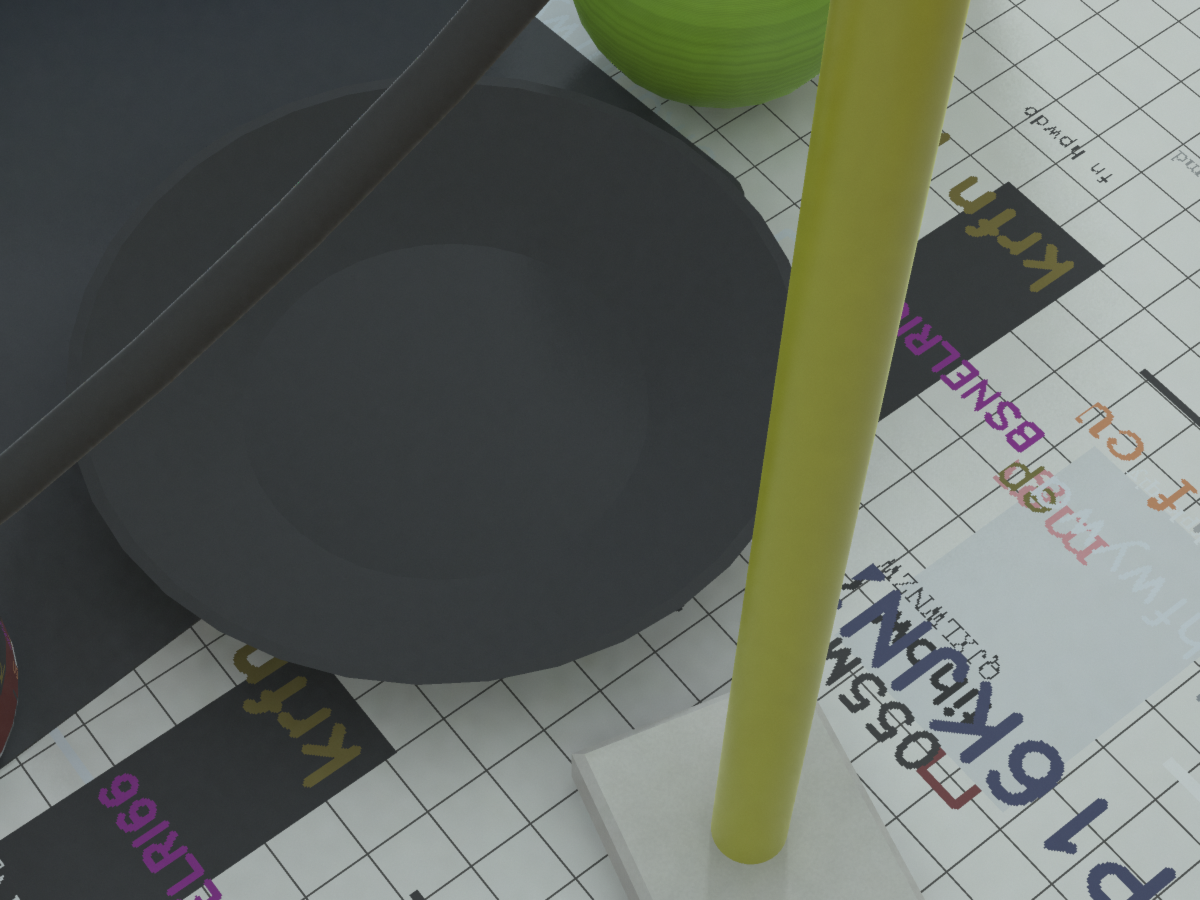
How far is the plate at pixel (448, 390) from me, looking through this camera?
~0.516 metres

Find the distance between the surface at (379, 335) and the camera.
~0.524 metres

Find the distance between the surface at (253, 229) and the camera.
~0.237 metres

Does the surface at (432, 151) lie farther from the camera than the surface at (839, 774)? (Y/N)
Y

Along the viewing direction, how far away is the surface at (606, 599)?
~0.471 metres

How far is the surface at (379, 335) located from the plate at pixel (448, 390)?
~0.023 metres

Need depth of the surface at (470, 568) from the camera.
~0.490 metres

